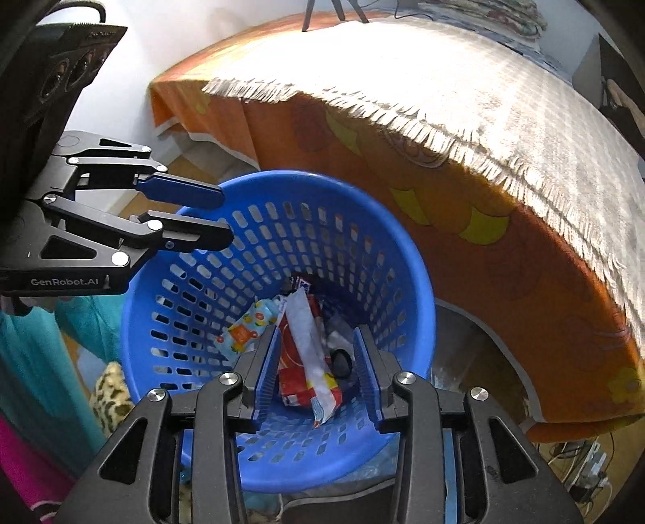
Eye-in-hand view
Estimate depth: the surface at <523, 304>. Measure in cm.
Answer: About 15.0 cm.
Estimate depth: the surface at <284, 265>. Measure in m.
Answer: About 0.332 m.
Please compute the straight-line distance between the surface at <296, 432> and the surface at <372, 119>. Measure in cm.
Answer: About 28.3 cm.
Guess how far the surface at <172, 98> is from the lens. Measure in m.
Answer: About 0.420 m.
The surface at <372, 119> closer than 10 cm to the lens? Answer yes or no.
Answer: No.
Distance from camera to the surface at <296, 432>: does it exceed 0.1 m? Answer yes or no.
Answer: Yes.
